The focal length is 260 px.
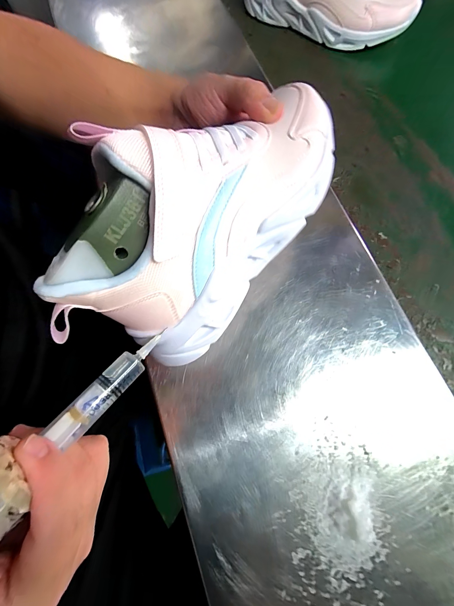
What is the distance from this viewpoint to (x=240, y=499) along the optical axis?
201 millimetres

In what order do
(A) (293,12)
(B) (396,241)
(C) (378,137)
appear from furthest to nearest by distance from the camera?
(A) (293,12) > (C) (378,137) > (B) (396,241)

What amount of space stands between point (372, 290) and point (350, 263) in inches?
1.26

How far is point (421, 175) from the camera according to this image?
0.30 m

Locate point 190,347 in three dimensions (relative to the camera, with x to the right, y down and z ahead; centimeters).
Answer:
(-2.6, 3.2, 18.8)

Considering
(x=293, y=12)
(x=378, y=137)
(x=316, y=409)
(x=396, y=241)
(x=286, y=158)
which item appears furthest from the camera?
(x=293, y=12)

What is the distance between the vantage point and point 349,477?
0.20 metres

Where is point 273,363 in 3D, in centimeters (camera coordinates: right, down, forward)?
(4.1, 5.3, 22.9)

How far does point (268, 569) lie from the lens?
0.19m

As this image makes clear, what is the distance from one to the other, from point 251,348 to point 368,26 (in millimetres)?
442

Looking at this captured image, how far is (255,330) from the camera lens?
237 millimetres

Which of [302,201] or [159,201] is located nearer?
[159,201]

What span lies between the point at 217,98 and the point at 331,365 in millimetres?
236

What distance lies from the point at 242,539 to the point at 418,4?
0.61 metres

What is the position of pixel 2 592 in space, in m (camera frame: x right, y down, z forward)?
(-0.098, 0.126, 0.113)

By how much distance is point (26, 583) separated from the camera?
11.2 centimetres

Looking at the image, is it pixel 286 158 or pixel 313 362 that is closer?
pixel 286 158

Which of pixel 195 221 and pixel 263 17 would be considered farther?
pixel 263 17

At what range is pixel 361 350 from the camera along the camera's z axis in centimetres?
22.8

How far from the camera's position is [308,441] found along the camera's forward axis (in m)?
0.21

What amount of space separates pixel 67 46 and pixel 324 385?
373 millimetres

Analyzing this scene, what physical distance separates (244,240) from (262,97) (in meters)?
0.10

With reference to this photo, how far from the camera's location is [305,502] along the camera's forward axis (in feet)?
0.65
